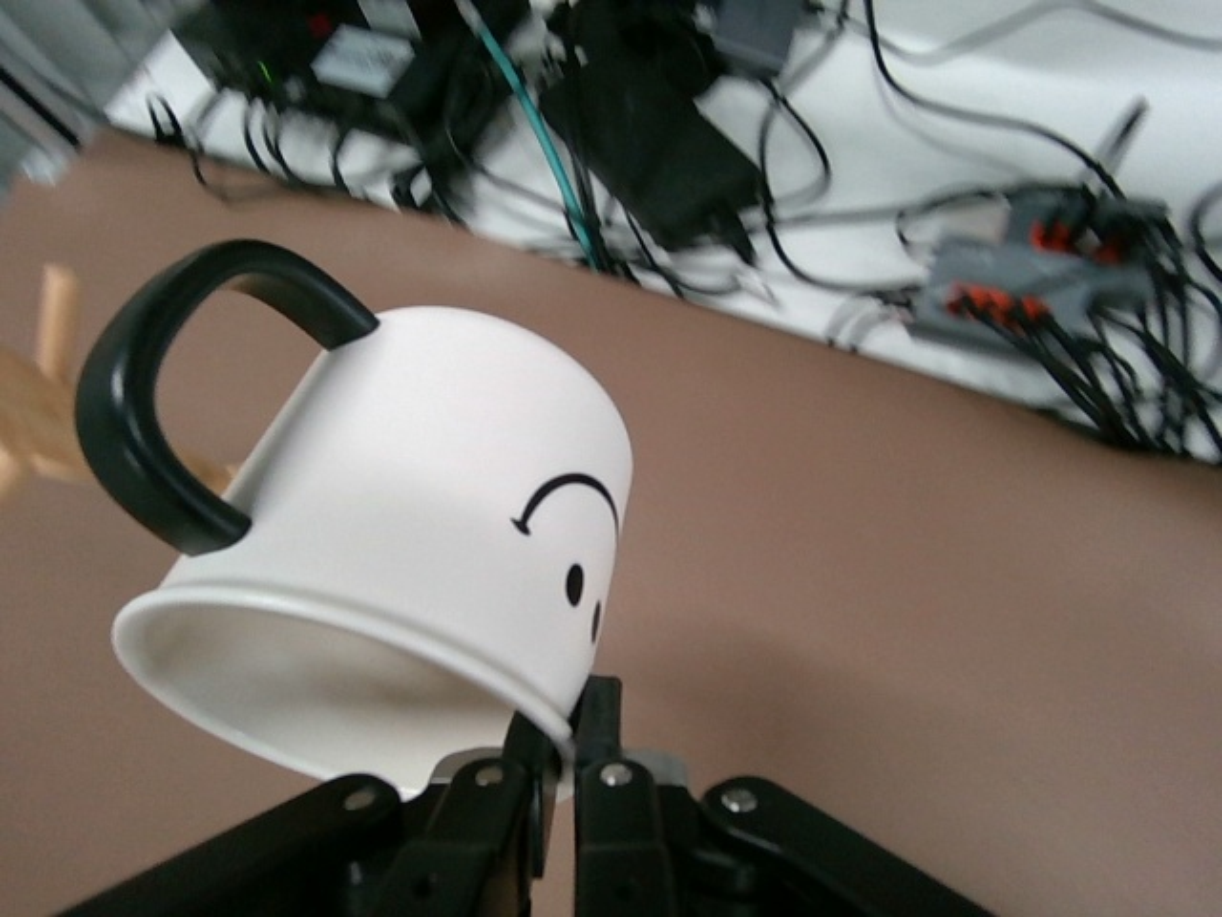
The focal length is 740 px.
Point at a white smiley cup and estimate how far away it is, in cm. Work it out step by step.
Pixel: (392, 587)
Opposite edges: (82, 442), (604, 611)
Span in the image = √((604 - 82)² + (611 - 442)²) = 549 px
Physical span ≈ 9.7 cm
Distance from the camera = focal length · physical span / span in the image = 740 · 9.7 / 549 = 13.1 cm
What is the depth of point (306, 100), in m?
0.61
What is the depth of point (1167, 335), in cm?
45.9
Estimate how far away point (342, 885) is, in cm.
10.7
